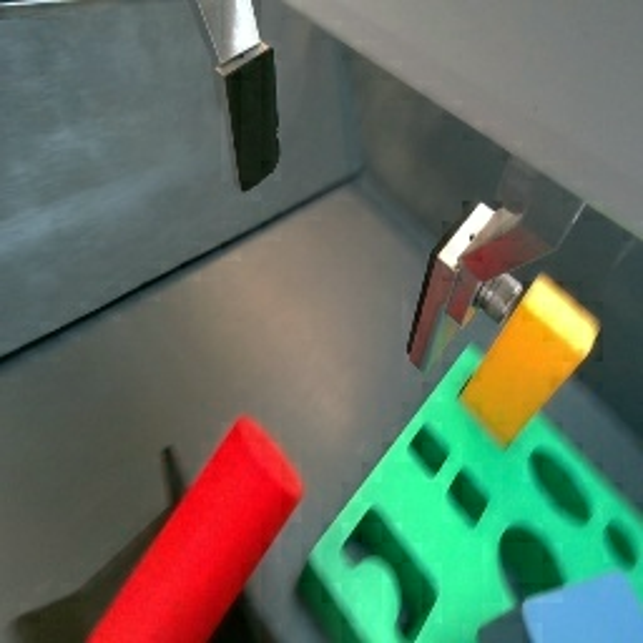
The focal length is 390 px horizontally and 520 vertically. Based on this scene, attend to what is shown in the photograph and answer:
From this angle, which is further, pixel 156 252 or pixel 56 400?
pixel 156 252

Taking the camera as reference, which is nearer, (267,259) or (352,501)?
(352,501)

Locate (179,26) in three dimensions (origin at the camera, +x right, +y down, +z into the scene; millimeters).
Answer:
(-148, -244, 427)

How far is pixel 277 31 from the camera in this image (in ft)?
1.659

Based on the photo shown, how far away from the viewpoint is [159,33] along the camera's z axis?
41.3 centimetres

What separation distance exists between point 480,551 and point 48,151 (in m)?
0.441

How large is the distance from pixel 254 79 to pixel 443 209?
1.437 ft

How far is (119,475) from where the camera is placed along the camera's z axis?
309 millimetres

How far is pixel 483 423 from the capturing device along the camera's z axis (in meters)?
0.344

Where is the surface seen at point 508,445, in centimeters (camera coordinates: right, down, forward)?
(16.8, 8.0, 33.6)

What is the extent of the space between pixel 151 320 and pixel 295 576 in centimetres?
22.6

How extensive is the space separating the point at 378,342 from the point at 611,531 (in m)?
0.240

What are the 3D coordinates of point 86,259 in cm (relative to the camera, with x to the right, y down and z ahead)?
(-21.4, -4.4, 36.7)

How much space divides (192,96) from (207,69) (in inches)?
1.32

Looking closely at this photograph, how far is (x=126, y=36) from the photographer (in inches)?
15.48

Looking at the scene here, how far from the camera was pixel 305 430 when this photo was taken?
36.4cm

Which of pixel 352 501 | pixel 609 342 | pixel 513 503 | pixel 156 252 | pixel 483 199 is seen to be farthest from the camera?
pixel 483 199

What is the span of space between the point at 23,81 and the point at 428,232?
47.1cm

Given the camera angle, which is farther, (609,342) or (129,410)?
(609,342)

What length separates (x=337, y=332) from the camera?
430mm

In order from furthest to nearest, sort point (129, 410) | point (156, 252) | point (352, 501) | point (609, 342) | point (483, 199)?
point (483, 199)
point (609, 342)
point (156, 252)
point (129, 410)
point (352, 501)

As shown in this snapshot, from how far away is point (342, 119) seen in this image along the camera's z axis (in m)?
0.571

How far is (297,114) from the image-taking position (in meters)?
0.523
